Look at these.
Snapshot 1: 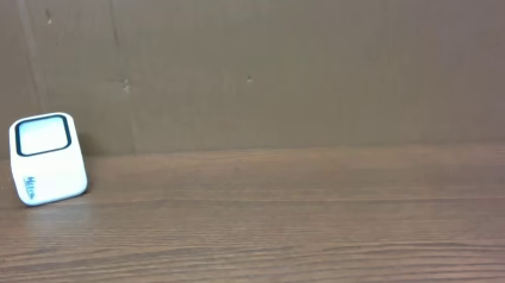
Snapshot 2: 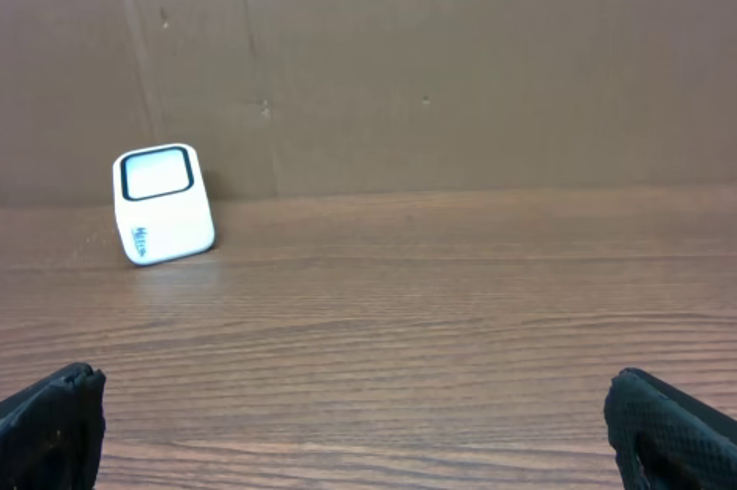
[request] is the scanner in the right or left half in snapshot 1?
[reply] left
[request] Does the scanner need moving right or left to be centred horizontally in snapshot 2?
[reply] right
